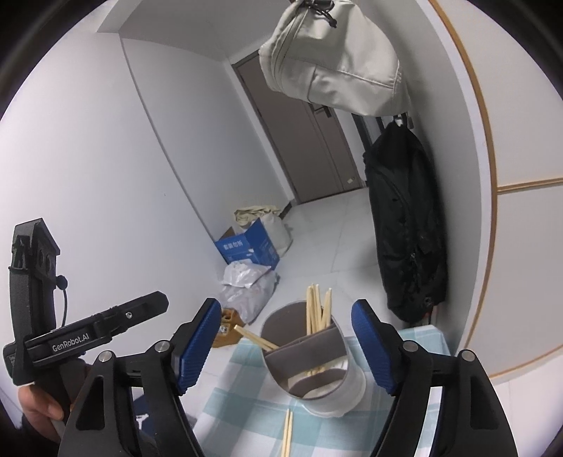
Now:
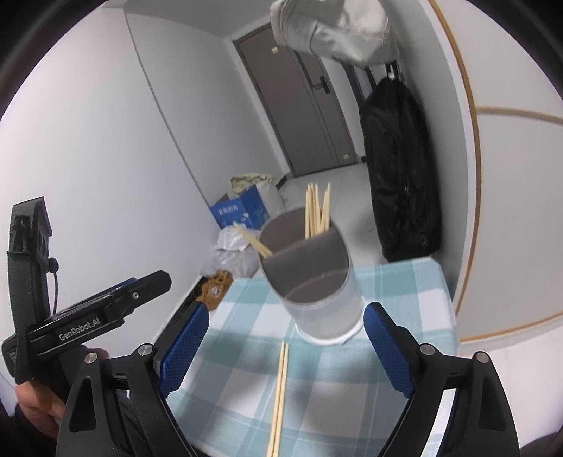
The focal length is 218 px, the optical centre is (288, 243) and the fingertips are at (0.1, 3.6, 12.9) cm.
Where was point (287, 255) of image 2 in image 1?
[289, 350]
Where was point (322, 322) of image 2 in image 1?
[322, 406]
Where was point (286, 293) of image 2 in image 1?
[287, 386]
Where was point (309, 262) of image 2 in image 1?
[310, 353]
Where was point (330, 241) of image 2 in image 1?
[330, 337]
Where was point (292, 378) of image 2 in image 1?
[296, 442]
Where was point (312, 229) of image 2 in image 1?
[313, 326]
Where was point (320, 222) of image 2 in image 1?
[321, 319]
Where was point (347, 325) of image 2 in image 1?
[346, 404]
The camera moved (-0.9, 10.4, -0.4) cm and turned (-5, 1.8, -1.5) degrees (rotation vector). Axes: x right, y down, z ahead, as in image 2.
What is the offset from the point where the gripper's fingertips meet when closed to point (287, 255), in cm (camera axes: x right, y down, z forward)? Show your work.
Same point in image 1: (289, 350)
Lens distortion: too large to triangulate
Depth ≈ 28.2 cm
Right of the camera = (x - centre x) * depth / focal length = (287 - 288) * 28.2 / 218 = -0.1 cm
Down from the camera = (y - centre y) * depth / focal length = (255 - 243) * 28.2 / 218 = 1.6 cm
Offset = (right, down, depth) - fingertips = (-0.1, 1.6, 28.2) - (0.1, 3.6, 12.9) = (-0.2, -2.0, 15.3) cm
Between the fingers? no
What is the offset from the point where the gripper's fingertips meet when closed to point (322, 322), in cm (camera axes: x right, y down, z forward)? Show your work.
Same point in image 1: (322, 406)
Lens distortion: too large to triangulate
Depth ≈ 25.8 cm
Right of the camera ≈ 4.2 cm
Down from the camera ≈ 9.9 cm
Offset = (right, down, depth) - fingertips = (4.2, 9.9, 25.8) - (0.1, 3.6, 12.9) = (4.1, 6.3, 12.9) cm
Between the fingers? no
